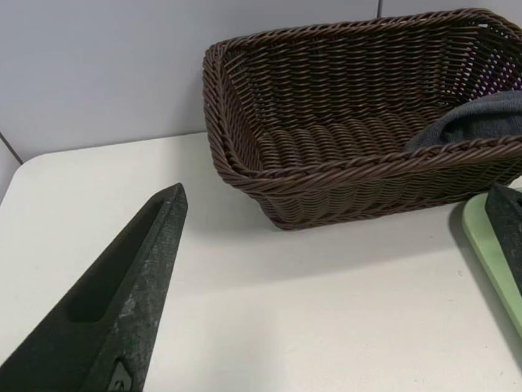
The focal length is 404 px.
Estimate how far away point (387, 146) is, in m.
0.415
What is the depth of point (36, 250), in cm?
35.9
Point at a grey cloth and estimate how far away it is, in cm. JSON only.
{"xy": [485, 116], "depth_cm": 32.0}
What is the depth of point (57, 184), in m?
0.415
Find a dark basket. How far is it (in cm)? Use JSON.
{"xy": [342, 184], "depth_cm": 27.4}
